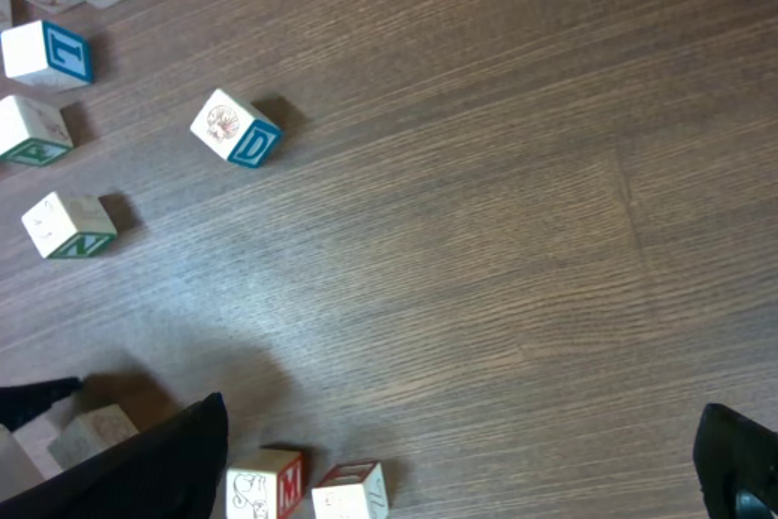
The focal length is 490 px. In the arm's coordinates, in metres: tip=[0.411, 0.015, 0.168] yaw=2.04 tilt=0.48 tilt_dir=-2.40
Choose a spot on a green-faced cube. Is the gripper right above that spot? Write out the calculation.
Green-faced cube: at (68, 224)
Spot straight below the gripper: (508, 321)
Gap right in the picture ≈ -0.260 m
Gap up in the picture ≈ 0.055 m
Picture right, in the arm's axes = (cos(yaw), sin(yaw)) = (cos(2.04), sin(2.04)) = (-0.452, 0.892)
Picture up, in the arm's axes = (-sin(yaw), cos(yaw)) = (-0.892, -0.452)
Move = gap right · picture right + gap up · picture up = -0.260 · (-0.452, 0.892) + 0.055 · (-0.892, -0.452) = (0.068, -0.257) m
Target = tip + move = (0.411, 0.015) + (0.068, -0.257) = (0.479, -0.242) m
Distance to move = √(0.068² + (-0.257)²) = 0.266 m
Lined up (within 0.02 m)? 0.266 ≥ 0.02, so no
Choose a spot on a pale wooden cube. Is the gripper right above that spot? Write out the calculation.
Pale wooden cube: at (234, 129)
Spot straight below the gripper: (508, 321)
Gap right in the picture ≈ -0.151 m
Gap up in the picture ≈ 0.107 m
Picture right, in the arm's axes = (cos(yaw), sin(yaw)) = (cos(2.04), sin(2.04)) = (-0.452, 0.892)
Picture up, in the arm's axes = (-sin(yaw), cos(yaw)) = (-0.892, -0.452)
Move = gap right · picture right + gap up · picture up = -0.151 · (-0.452, 0.892) + 0.107 · (-0.892, -0.452) = (-0.027, -0.183) m
Target = tip + move = (0.411, 0.015) + (-0.027, -0.183) = (0.384, -0.168) m
Distance to move = √((-0.027)² + (-0.183)²) = 0.185 m
Lined up (within 0.02 m)? 0.185 ≥ 0.02, so no
